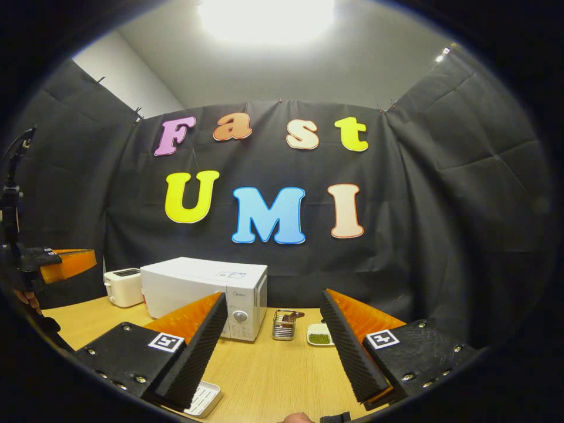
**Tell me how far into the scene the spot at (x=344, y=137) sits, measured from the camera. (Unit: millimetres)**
about 969 millimetres

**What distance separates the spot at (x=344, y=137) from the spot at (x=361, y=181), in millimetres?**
about 318 millimetres

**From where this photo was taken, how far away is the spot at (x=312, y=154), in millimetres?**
about 946 millimetres

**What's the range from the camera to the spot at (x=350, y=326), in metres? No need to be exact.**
about 0.09 metres

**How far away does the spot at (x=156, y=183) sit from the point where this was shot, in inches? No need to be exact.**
about 36 inches

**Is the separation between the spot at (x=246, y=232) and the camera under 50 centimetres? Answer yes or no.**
no

